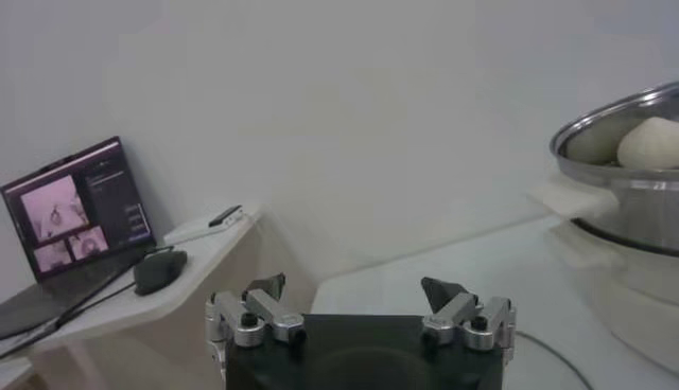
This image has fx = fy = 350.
pixel of the laptop: (73, 208)
steamer position in the image: (621, 180)
baozi pixel: (654, 143)
distance from the point at (573, 65) to the point at (586, 212): 41.1 centimetres.
